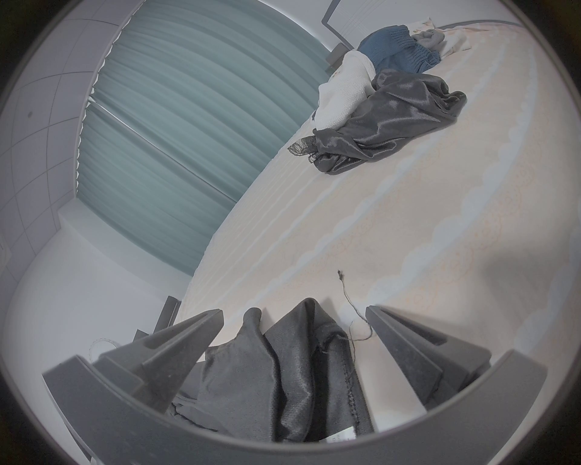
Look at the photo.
far object the surface at 353,310 vs the surface at 214,216:
The surface at 214,216
viewer distance to the surface at 405,140:
135 mm
extra camera distance the surface at 259,167 compared to the surface at 261,228:
1072 mm
viewer distance to the surface at 289,178:
406 mm
camera range to the surface at 233,201:
1609 mm
Euclidean distance the surface at 233,201 to the surface at 289,178:
1360 mm
